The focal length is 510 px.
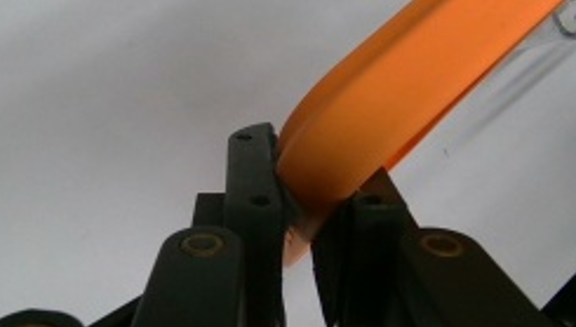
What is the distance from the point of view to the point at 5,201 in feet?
0.706

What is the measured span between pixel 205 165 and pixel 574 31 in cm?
18.4

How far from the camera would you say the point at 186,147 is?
0.247m

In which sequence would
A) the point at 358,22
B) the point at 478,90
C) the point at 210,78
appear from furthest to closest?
1. the point at 478,90
2. the point at 358,22
3. the point at 210,78

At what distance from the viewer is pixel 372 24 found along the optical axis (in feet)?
0.947

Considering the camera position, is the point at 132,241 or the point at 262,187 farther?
the point at 132,241

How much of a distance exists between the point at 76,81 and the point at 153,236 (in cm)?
8.0

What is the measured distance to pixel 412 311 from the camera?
2.81 inches

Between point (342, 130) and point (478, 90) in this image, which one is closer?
point (342, 130)

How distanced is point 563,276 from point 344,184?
1.015 feet

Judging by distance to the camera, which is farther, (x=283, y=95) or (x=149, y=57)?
(x=283, y=95)

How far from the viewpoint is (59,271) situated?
0.222m

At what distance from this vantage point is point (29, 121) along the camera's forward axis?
220 millimetres

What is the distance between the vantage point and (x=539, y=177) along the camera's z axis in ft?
1.086

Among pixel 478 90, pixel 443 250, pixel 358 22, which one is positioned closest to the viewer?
pixel 443 250

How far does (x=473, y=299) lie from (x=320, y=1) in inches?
9.33

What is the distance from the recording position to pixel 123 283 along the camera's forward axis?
0.763ft

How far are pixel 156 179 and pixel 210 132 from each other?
1.38 inches

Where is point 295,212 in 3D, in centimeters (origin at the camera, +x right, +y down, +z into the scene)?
(0.1, 0.9, 9.3)

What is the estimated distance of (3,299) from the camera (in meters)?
0.213

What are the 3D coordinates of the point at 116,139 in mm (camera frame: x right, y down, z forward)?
(-80, -11, 234)

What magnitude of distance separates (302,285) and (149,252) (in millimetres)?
81

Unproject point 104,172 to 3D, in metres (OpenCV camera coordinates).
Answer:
(-0.085, 0.004, 0.231)
